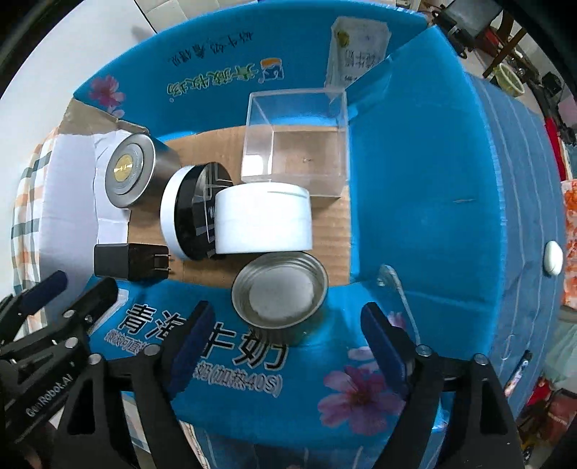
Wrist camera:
From the viewpoint of this photo, the surface at column 286, row 239 is 12.9 cm away.
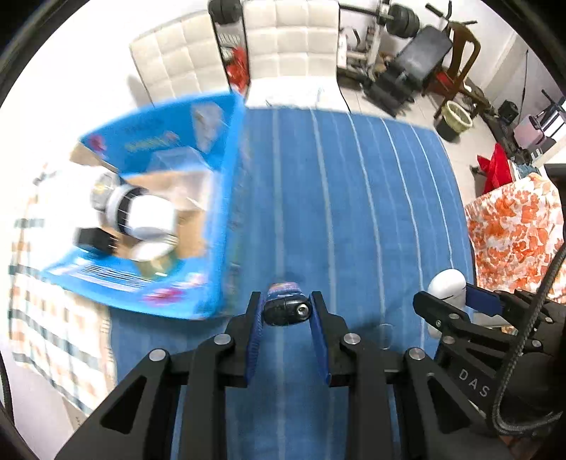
From the viewpoint of this photo, the surface at column 249, row 245 is 27.8 cm away.
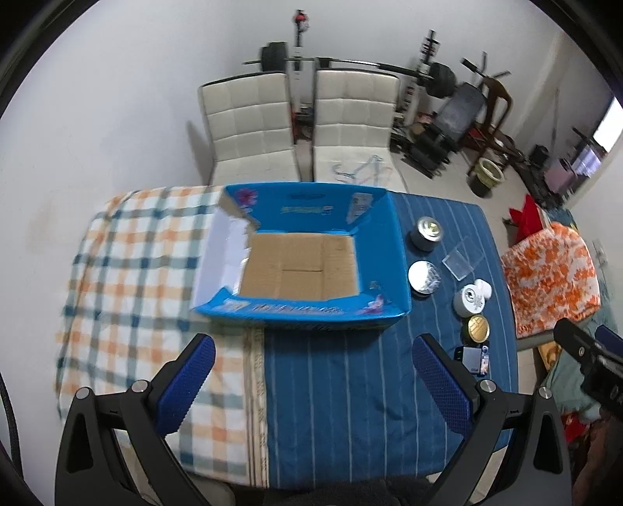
From the viewpoint of this photo, the surface at column 258, row 207 is 46.9 cm away.
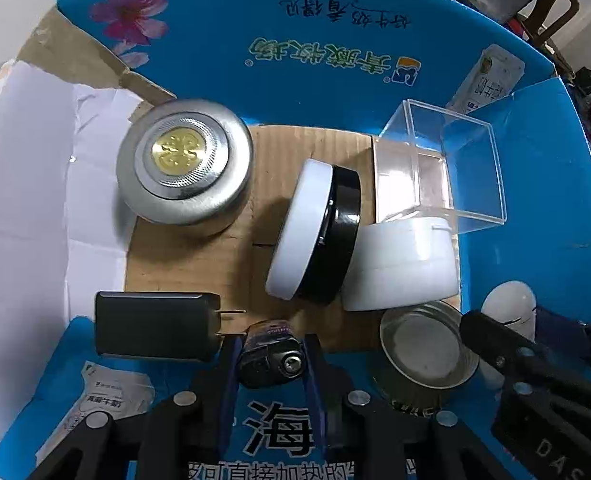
From the viewpoint of this photo, the surface at column 213, row 283 is 17.2 cm away.
